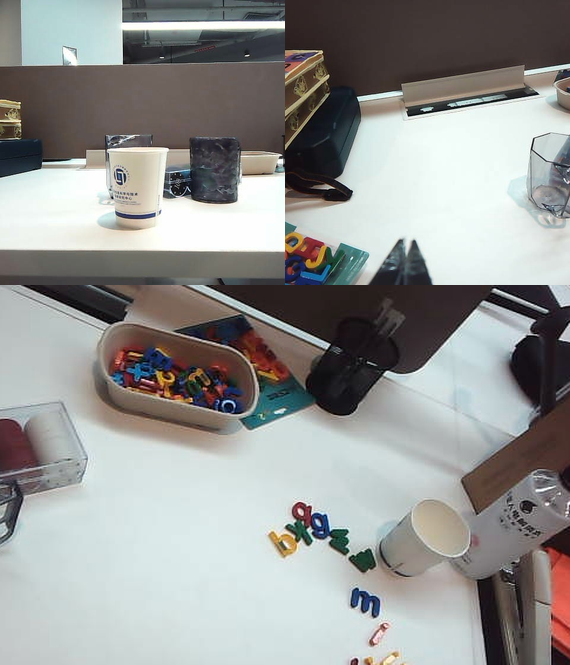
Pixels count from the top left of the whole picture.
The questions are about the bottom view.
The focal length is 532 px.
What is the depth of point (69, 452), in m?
0.518
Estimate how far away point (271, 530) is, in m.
0.606
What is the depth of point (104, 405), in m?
0.617
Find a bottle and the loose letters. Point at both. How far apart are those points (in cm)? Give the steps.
Bottle: at (517, 524), depth: about 58.4 cm
Loose letters: at (320, 526), depth: about 62.9 cm
Offset in the image plane: about 20.6 cm
Depth offset = 62.9 - 58.4 = 4.5 cm
Total distance = sqrt(offset in the image plane^2 + depth offset^2) = sqrt(20.6^2 + 4.5^2) = 21.1 cm
